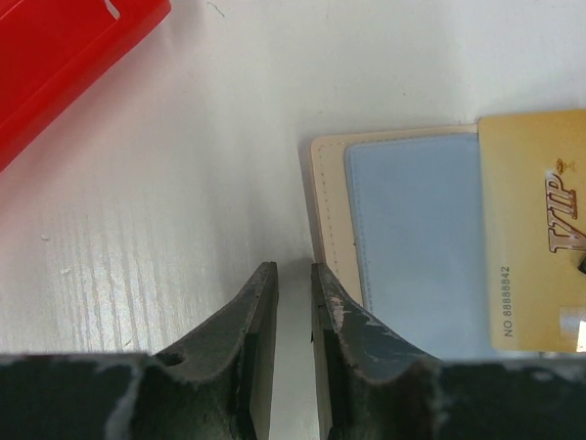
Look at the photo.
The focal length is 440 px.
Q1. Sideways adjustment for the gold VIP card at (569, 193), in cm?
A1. 9.8 right

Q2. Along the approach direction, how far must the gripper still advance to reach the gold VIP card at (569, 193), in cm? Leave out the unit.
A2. 2.5

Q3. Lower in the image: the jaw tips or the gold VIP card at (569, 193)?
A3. the jaw tips

